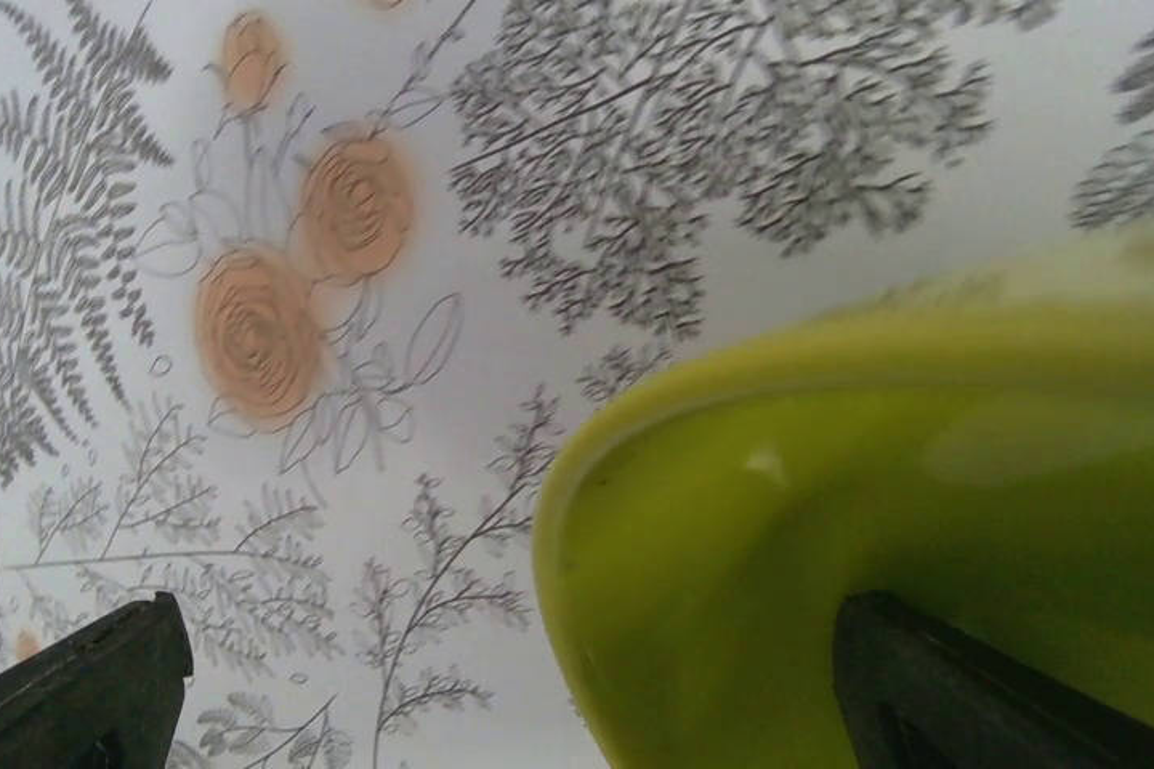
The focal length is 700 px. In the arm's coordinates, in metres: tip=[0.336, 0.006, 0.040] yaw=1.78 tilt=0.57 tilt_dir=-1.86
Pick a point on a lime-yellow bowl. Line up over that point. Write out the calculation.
Lime-yellow bowl: at (912, 449)
Where the gripper would land: (564, 579)
Error right in the picture ≈ 0.046 m
Error up in the picture ≈ 0.026 m
Picture right, in the arm's axes = (cos(yaw), sin(yaw)) = (cos(1.78), sin(1.78)) = (-0.208, 0.978)
Picture up, in the arm's axes = (-sin(yaw), cos(yaw)) = (-0.978, -0.208)
Move = error right × picture right + error up × picture up = 0.046 × (-0.208, 0.978) + 0.026 × (-0.978, -0.208) = (-0.035, 0.040) m
Goal = tip + move = (0.336, 0.006) + (-0.035, 0.040) = (0.301, 0.046) m
Length of the move = √((-0.035)² + 0.040²) = 0.053 m
Lined up already (within 0.02 m)? 0.053 ≥ 0.02, so no
